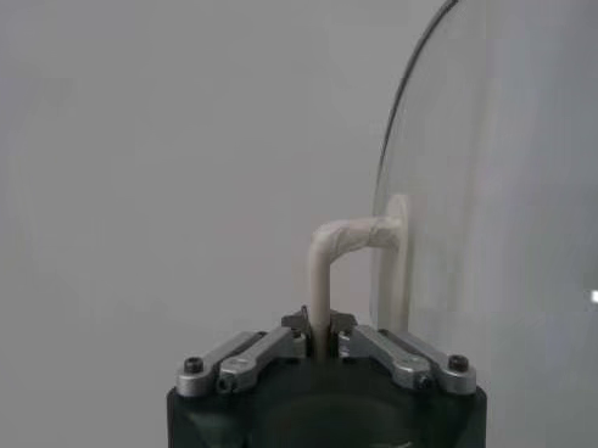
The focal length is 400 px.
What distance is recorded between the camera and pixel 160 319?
49.3cm

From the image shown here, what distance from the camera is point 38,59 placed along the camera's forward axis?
0.45 m

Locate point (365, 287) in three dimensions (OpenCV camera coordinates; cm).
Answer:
(8.3, 8.0, 50.4)

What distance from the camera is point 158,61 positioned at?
0.46 metres

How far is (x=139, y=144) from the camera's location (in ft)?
1.54

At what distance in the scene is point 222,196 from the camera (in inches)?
18.96

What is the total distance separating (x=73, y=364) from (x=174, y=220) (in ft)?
0.73

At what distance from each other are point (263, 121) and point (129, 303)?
0.908 ft

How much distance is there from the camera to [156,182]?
47.6 cm

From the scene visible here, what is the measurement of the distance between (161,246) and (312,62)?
0.28m

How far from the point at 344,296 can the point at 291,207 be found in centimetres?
13.0

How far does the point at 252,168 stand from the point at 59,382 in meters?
0.36

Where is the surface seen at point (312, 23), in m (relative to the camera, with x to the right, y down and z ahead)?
(0.015, -0.232, 0.464)

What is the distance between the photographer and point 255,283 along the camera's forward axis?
494 mm

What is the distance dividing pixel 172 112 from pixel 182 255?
170 millimetres

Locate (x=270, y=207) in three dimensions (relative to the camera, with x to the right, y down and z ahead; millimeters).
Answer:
(-34, -20, 486)

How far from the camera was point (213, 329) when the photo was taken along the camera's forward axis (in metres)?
0.50

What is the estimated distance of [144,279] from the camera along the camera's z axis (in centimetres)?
48.7
